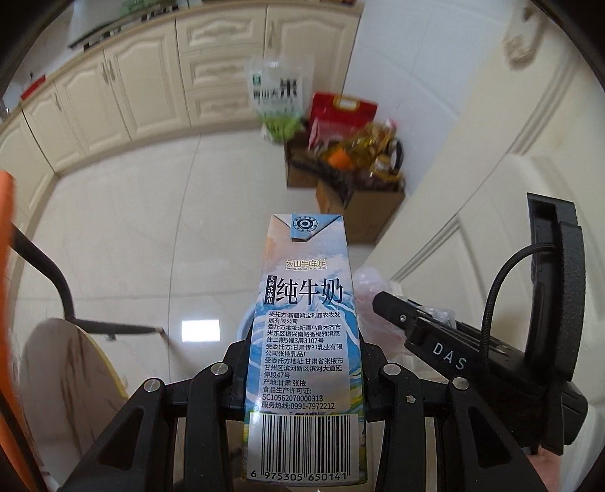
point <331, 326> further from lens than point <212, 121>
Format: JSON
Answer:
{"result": false}
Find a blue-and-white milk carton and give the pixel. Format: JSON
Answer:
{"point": [306, 341]}
